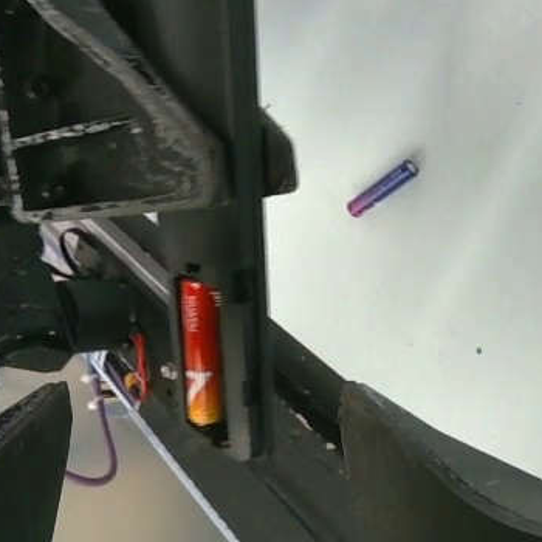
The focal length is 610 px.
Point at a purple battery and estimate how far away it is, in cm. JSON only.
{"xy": [384, 189], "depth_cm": 32.6}
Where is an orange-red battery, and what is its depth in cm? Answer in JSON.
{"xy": [200, 353], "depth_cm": 16.4}
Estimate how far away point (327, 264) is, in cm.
37.0
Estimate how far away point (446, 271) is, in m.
0.31
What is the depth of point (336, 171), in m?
0.36
